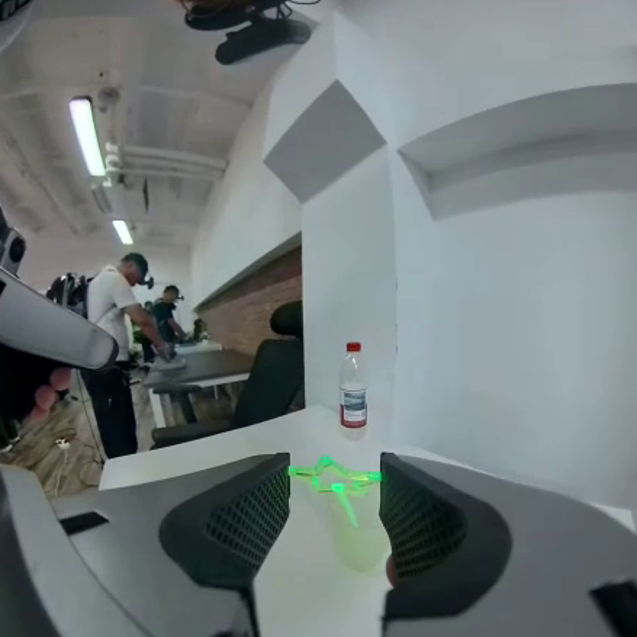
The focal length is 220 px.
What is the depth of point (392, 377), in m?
0.47
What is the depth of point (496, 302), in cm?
44.5
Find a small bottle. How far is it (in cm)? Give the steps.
Position in the image: (353, 389)
Edge pixels: (353, 343), (353, 438)
Span in pixels = 438 - 343 = 95 px
Real span ≈ 20.8 cm
Distance from the camera = focal length * real span / span in pixels = 220 * 20.8 / 95 = 48.2 cm
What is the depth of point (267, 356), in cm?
112.6
